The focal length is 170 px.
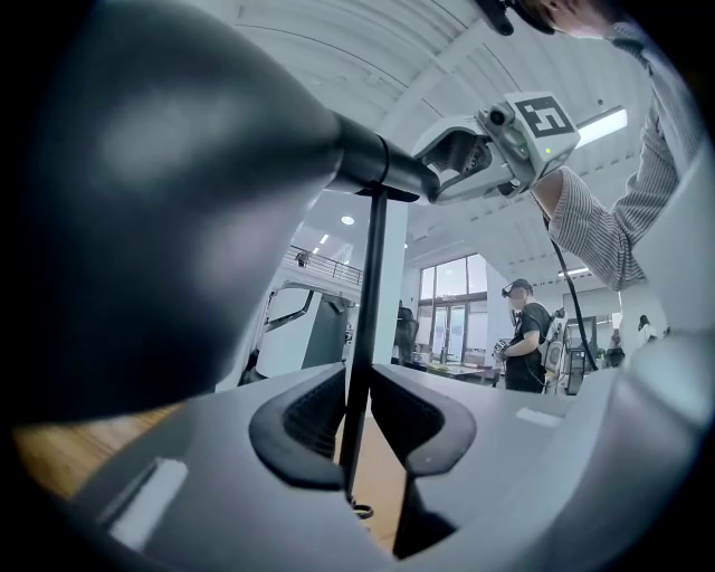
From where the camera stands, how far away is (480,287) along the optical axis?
535.5 centimetres

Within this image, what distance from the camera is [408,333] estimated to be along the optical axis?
2.157 m

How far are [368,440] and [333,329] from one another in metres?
1.038

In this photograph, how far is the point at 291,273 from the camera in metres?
6.219

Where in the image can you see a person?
(525, 336)

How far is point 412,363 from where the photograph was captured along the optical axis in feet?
4.425

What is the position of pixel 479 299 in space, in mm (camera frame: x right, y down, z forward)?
(4446, 594, 5346)

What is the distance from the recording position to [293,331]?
4.164 ft

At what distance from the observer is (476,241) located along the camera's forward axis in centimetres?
240.0

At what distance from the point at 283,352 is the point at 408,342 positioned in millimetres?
1572

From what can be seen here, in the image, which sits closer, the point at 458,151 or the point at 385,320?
the point at 458,151

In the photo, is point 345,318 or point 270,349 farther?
point 345,318

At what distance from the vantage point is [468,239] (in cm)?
236.0

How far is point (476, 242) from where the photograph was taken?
241.5cm

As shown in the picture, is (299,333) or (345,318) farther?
(345,318)

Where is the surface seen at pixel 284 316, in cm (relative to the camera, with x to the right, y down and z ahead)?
(-59.6, 27.0, 129.8)

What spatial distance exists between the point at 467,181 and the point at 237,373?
5.354 feet

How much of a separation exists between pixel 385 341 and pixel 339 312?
20.76 inches
